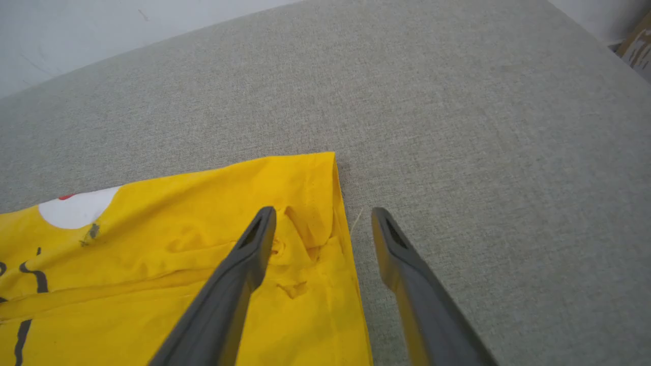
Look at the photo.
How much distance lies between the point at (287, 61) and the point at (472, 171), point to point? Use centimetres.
19.1
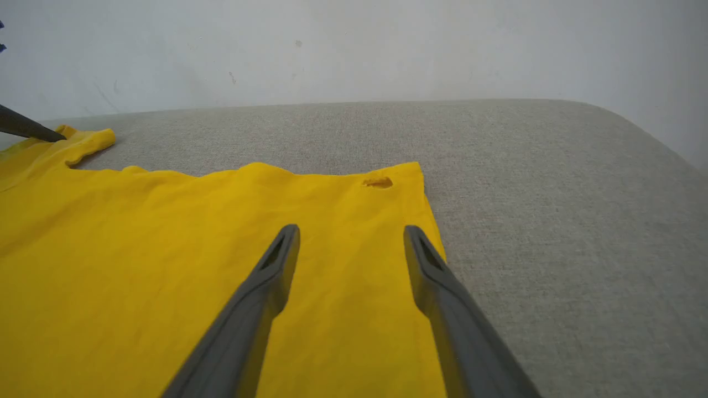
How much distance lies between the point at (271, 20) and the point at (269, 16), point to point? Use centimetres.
0.6
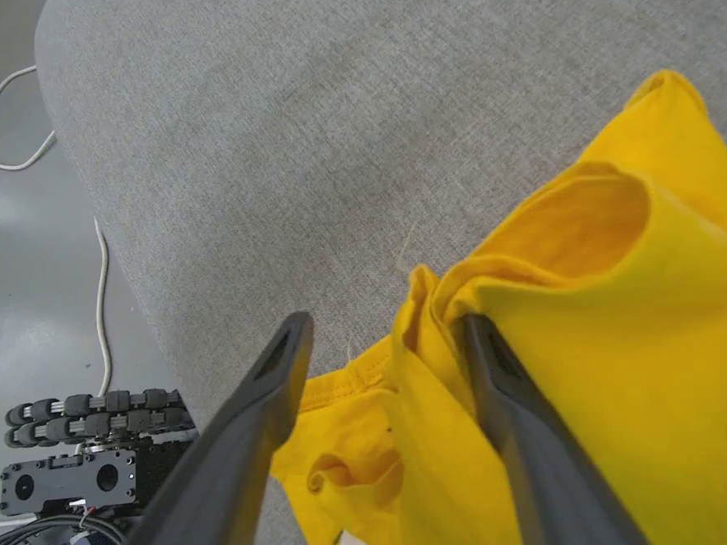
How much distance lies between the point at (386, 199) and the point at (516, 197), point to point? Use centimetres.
4.6
